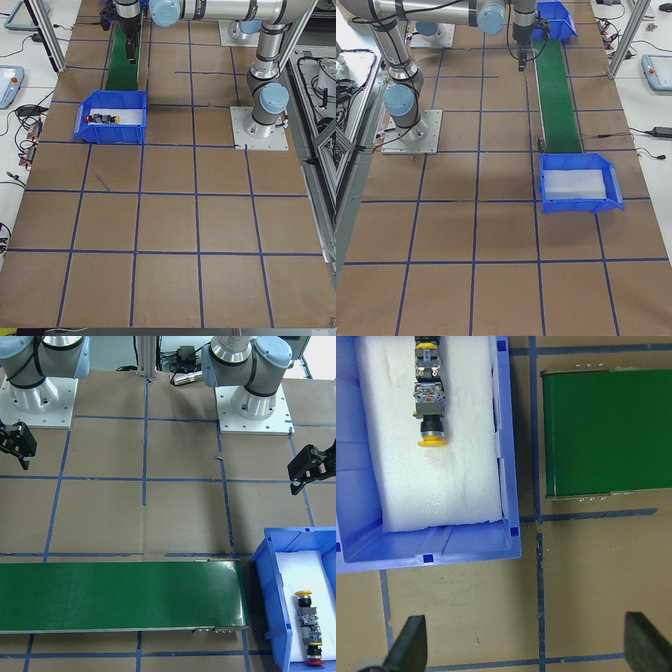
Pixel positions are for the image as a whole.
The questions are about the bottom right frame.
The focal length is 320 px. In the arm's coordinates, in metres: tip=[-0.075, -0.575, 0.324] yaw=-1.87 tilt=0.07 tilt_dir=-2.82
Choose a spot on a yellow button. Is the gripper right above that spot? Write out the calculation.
Yellow button: at (432, 440)
Where the gripper would land: (498, 512)
Offset right in the picture ~ -0.083 m
Offset up in the picture ~ 0.098 m
Picture right, in the arm's axes = (cos(yaw), sin(yaw)) = (cos(-1.87), sin(-1.87)) = (-0.295, -0.956)
Picture up, in the arm's axes = (-sin(yaw), cos(yaw)) = (0.956, -0.295)
Move = offset right * picture right + offset up * picture up = -0.083 * (-0.295, -0.956) + 0.098 * (0.956, -0.295) = (0.118, 0.050) m
Target = tip + move = (-0.075, -0.575) + (0.118, 0.050) = (0.043, -0.525) m
Length of the move = sqrt(0.118**2 + 0.050**2) = 0.128 m
Lined up (within 0.02 m)? 0.128 >= 0.02, so no
